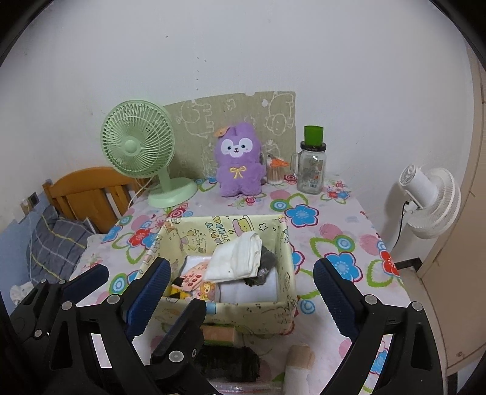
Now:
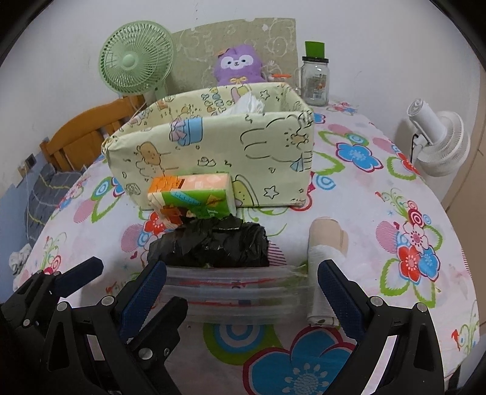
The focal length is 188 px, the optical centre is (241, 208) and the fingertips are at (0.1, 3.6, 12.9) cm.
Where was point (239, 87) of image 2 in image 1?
[240, 219]
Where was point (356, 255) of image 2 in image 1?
[320, 365]
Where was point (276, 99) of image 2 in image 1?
[273, 229]
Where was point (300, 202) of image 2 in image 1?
[284, 331]
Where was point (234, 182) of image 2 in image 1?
[237, 327]
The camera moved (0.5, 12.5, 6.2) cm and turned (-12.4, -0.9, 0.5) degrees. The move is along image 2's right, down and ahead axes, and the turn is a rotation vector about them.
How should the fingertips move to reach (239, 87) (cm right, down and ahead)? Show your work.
Match in image 1: (240, 219)
Lens distortion: too large to triangulate
Depth ≈ 22.3 cm
Right of the camera ≈ -0.3 cm
Down from the camera ≈ -16.9 cm
Offset = (right, down, depth) - fingertips = (-0.3, -16.9, 22.3) - (0.1, 3.6, 12.9) = (-0.4, -20.5, 9.4) cm
If I closed now, would that point be between the fingertips? no
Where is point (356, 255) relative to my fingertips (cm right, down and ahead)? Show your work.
Match in image 1: (320, 365)
Lens distortion: too large to triangulate
Depth ≈ 13.9 cm
Right of the camera ≈ 10.1 cm
Down from the camera ≈ 4.2 cm
Offset = (right, down, depth) - fingertips = (10.1, 4.2, 13.9) - (0.1, 3.6, 12.9) = (10.0, 0.6, 1.0) cm
If I closed now, would that point be between the fingertips? no
